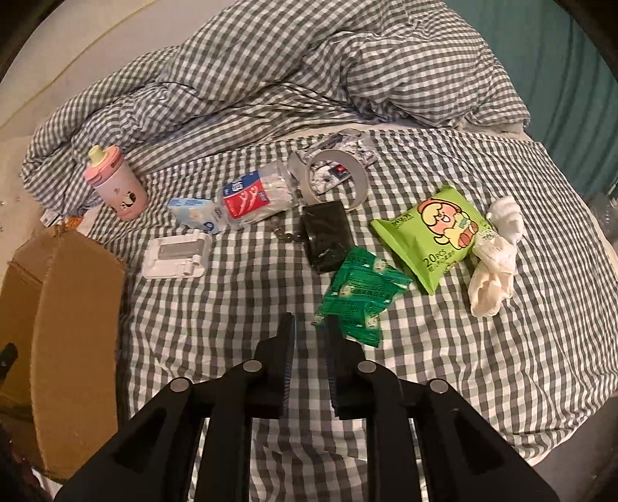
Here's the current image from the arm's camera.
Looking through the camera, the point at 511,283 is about 18 cm away.
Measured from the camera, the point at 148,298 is 26 cm away.
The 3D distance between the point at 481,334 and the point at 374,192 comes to 23 cm.
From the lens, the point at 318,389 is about 19 cm away.
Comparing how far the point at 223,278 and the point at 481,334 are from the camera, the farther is the point at 223,278.
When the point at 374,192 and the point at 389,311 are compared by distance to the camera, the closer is the point at 389,311.
